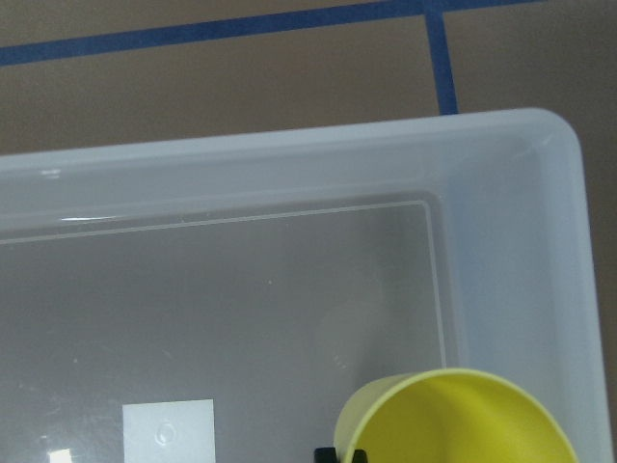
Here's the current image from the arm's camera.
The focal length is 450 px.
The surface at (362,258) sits 23.1 centimeters from the camera.
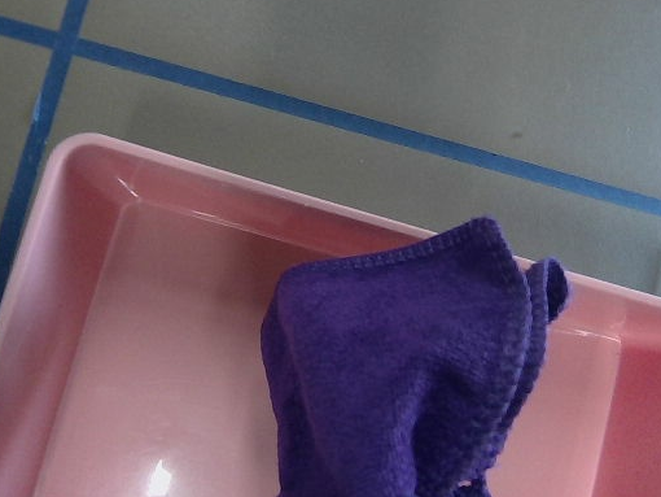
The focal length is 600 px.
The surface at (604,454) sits 35.4 centimeters from the camera.
